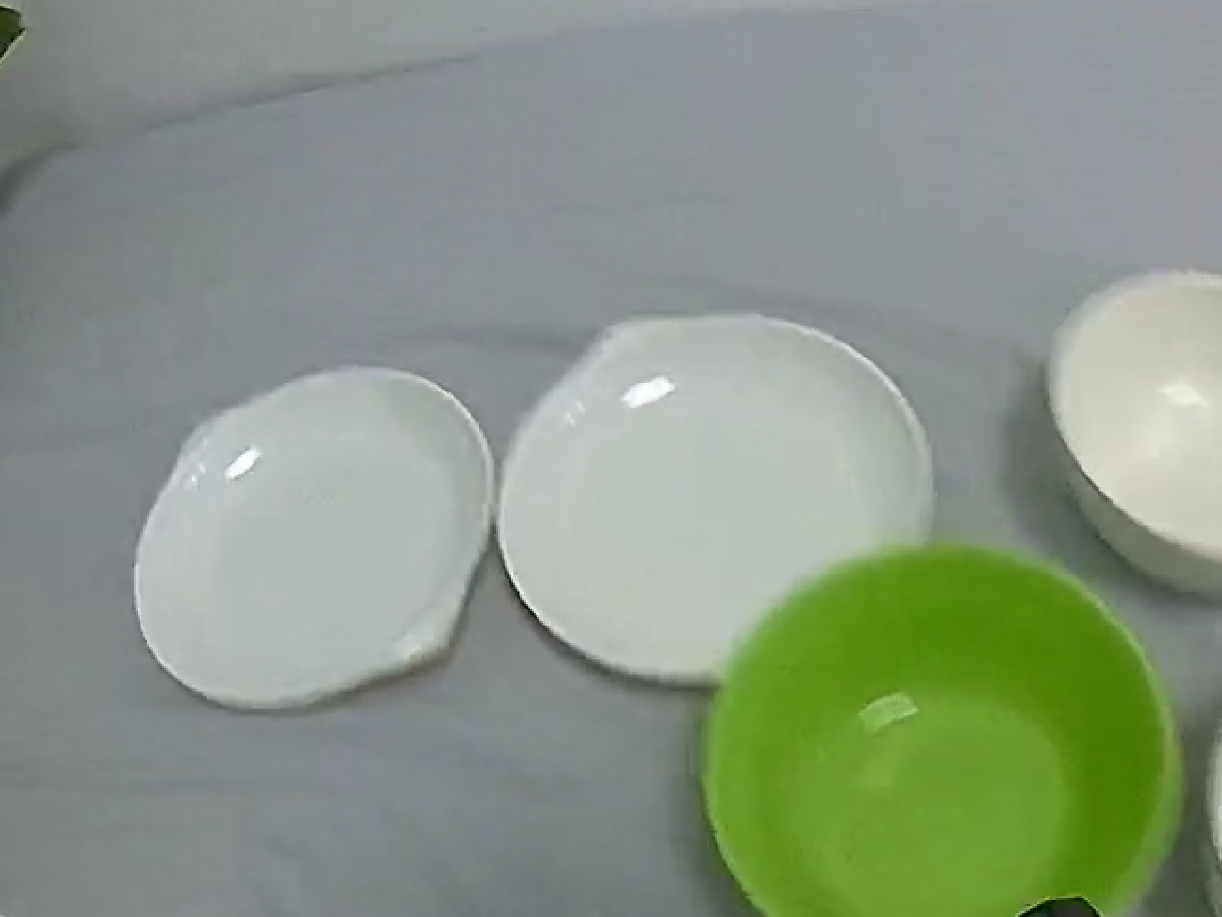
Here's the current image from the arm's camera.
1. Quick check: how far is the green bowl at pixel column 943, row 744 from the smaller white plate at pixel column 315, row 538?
About 240 millimeters.
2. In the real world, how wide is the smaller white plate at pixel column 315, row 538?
About 150 millimeters.
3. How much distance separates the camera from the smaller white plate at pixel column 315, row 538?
About 437 millimeters.
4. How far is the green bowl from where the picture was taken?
About 322 millimeters.
